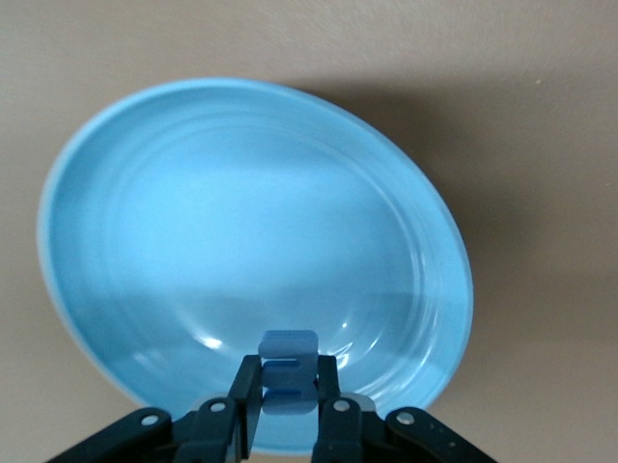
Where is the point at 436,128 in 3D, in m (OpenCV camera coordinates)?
(0.050, -0.043, 0.149)

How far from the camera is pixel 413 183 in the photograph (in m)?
0.136

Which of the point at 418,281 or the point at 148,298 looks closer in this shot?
the point at 418,281

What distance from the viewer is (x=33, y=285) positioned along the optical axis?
0.709ft

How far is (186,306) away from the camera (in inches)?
7.73

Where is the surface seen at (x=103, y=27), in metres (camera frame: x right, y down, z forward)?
(-0.085, -0.085, 0.151)

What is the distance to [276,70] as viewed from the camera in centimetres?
14.9

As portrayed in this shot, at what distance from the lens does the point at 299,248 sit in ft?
0.571

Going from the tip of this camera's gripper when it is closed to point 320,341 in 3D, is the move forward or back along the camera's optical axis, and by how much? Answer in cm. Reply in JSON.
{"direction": "forward", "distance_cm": 2.8}

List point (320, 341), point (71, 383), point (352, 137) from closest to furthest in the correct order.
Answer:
point (352, 137)
point (320, 341)
point (71, 383)

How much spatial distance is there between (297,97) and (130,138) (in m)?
0.075

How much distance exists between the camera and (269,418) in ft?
0.690

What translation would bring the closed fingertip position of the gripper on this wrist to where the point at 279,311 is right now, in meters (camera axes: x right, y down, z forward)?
(-0.006, -0.024, 0.026)

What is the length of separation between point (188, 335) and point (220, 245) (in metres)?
0.060

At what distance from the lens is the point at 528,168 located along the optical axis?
5.92 inches

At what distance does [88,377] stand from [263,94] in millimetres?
223

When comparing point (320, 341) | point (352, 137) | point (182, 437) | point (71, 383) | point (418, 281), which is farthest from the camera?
point (71, 383)

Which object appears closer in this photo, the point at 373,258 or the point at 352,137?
the point at 352,137

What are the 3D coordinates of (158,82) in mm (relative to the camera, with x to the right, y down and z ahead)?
(-65, -65, 158)

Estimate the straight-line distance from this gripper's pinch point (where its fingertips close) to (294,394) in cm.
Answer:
1.5

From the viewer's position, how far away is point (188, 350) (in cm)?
20.8

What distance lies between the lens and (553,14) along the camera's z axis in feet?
0.422

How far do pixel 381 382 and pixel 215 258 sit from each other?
10.4 cm

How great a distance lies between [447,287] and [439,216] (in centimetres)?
3.4

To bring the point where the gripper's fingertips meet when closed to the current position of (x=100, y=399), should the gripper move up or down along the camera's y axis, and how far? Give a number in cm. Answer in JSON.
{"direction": "down", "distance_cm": 4.9}

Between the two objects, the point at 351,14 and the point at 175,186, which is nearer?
the point at 351,14

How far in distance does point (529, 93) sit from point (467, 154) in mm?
30
